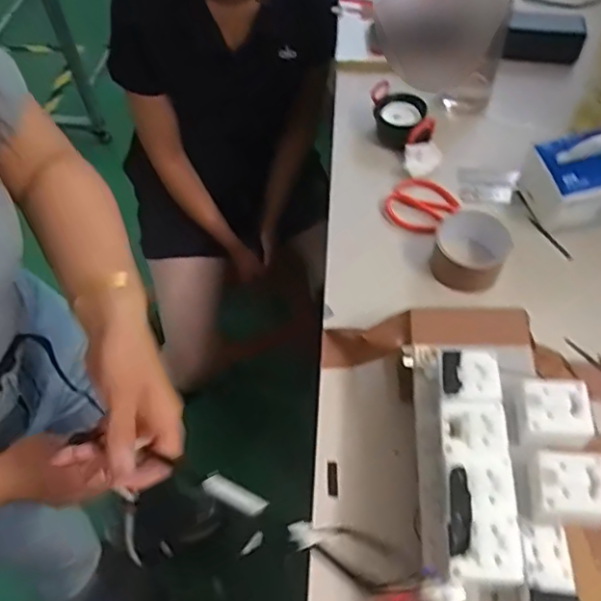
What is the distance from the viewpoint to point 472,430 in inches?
19.18

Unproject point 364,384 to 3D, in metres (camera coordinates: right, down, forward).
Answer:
(0.066, 0.087, 0.626)

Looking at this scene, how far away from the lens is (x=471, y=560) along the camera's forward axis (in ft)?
1.413

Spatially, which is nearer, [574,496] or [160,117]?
[574,496]

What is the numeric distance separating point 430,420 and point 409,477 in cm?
7.3

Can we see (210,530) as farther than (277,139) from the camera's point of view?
Yes

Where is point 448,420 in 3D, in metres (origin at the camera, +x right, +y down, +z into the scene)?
(0.122, 0.099, 0.497)

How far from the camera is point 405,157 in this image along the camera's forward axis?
80.5 cm

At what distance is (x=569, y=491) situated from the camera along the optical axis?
1.490 feet

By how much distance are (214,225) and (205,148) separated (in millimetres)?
156

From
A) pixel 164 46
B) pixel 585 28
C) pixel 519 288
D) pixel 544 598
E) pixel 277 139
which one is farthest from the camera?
pixel 277 139

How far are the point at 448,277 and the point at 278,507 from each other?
81.7cm

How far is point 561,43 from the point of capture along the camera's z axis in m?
0.899

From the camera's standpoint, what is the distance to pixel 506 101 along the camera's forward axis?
87.7cm

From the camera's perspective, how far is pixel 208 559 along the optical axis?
4.270 ft

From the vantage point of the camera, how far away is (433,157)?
2.675ft

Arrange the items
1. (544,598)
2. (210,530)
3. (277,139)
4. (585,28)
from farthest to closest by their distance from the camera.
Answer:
(210,530) → (277,139) → (585,28) → (544,598)

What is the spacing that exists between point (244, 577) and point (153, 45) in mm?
1048

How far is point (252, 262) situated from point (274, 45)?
0.426 metres

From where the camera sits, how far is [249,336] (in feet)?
4.605

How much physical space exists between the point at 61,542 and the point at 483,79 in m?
0.918

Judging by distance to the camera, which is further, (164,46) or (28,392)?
(164,46)

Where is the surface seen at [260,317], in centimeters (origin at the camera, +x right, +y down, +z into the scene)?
(-9.1, 3.8, 137.4)
